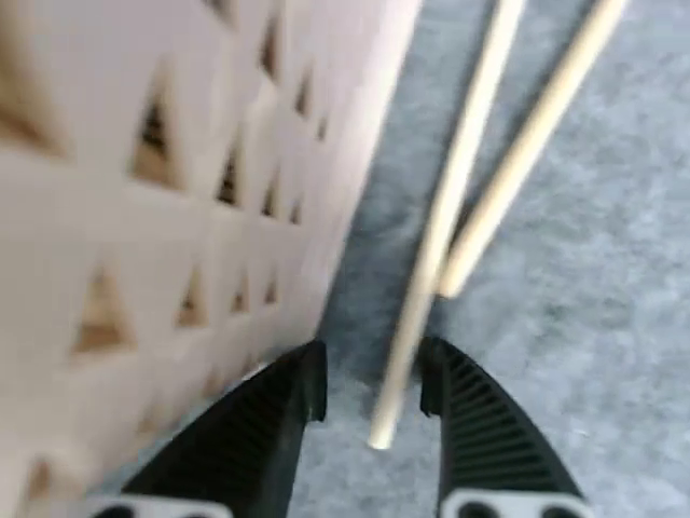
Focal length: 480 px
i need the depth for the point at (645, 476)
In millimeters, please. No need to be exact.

122 millimeters.

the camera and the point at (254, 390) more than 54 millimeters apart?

Yes.

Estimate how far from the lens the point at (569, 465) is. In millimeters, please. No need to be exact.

123 millimeters.

